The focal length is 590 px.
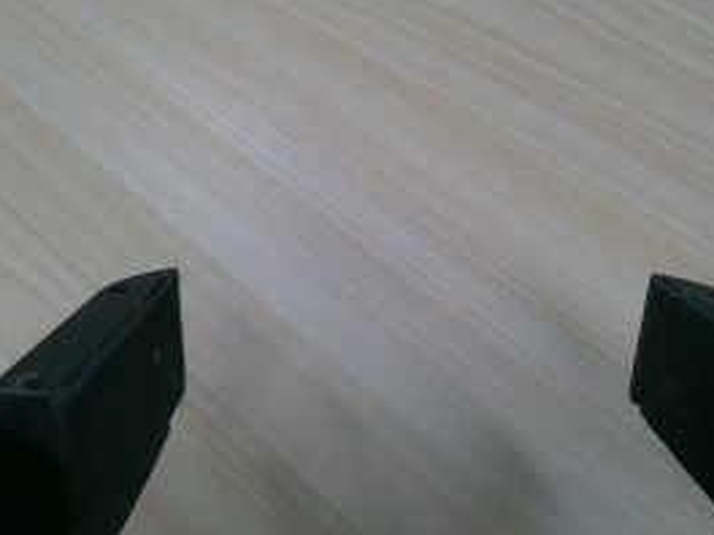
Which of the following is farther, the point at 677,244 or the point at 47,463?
the point at 677,244

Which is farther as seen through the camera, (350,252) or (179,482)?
(350,252)

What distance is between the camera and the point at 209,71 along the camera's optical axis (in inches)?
6.75

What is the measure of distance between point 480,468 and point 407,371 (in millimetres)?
25

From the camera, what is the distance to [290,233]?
0.482ft

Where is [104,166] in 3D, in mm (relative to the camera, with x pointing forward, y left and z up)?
(152, 66, 27)

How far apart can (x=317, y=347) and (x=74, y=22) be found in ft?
0.426

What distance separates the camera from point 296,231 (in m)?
0.147

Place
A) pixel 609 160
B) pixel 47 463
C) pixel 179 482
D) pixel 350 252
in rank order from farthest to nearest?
1. pixel 609 160
2. pixel 350 252
3. pixel 179 482
4. pixel 47 463

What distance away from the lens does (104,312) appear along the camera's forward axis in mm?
77

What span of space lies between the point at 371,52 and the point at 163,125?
6.7cm

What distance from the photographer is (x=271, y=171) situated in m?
0.156

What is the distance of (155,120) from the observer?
161 mm

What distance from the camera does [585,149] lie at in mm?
168

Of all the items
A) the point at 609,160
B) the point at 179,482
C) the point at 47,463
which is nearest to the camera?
the point at 47,463

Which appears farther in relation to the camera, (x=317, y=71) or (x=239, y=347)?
(x=317, y=71)

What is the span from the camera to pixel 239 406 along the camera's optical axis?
0.411 feet

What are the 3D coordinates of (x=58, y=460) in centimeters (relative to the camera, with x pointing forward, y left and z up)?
(6.1, 3.1, -2.0)

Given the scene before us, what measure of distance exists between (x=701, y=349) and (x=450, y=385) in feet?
0.189

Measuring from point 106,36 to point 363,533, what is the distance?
6.17 inches

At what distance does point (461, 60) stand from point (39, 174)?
126 millimetres

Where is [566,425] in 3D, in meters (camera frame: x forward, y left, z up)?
(0.129, -0.045, -0.034)

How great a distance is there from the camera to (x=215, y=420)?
12.4 centimetres
